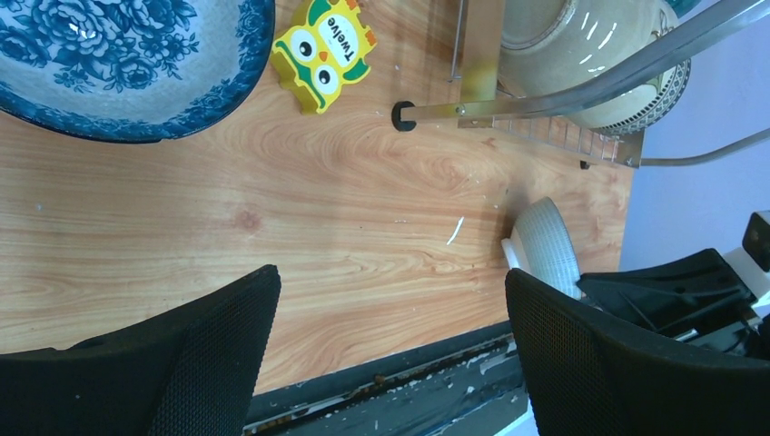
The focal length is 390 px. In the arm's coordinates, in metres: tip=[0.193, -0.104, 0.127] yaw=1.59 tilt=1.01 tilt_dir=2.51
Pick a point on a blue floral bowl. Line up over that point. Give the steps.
Blue floral bowl: at (126, 70)
Spot straight below the gripper: (251, 229)
Offset right in the picture ≈ -0.063 m
Offset up in the picture ≈ 0.080 m
Picture right, in the arm's axes = (cos(yaw), sin(yaw)) = (cos(1.59), sin(1.59)) = (-0.019, 1.000)
Picture up, in the arm's axes = (-sin(yaw), cos(yaw)) = (-1.000, -0.019)
Move = offset right × picture right + offset up × picture up = -0.063 × (-0.019, 1.000) + 0.080 × (-1.000, -0.019) = (-0.079, -0.065) m
Goal = tip + move = (0.193, -0.104) + (-0.079, -0.065) = (0.114, -0.169) m
Length of the move = √((-0.079)² + (-0.065)²) = 0.102 m
Already lined up (within 0.02 m)? 0.102 ≥ 0.02, so no
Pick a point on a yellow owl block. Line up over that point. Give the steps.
Yellow owl block: at (319, 52)
Spot straight below the gripper: (251, 229)
Offset right in the picture ≈ 0.034 m
Offset up in the picture ≈ 0.106 m
Picture right, in the arm's axes = (cos(yaw), sin(yaw)) = (cos(1.59), sin(1.59)) = (-0.019, 1.000)
Picture up, in the arm's axes = (-sin(yaw), cos(yaw)) = (-1.000, -0.019)
Move = offset right × picture right + offset up × picture up = 0.034 × (-0.019, 1.000) + 0.106 × (-1.000, -0.019) = (-0.107, 0.032) m
Goal = tip + move = (0.193, -0.104) + (-0.107, 0.032) = (0.086, -0.072) m
Length of the move = √((-0.107)² + 0.032²) = 0.112 m
Already lined up (within 0.02 m)? 0.112 ≥ 0.02, so no
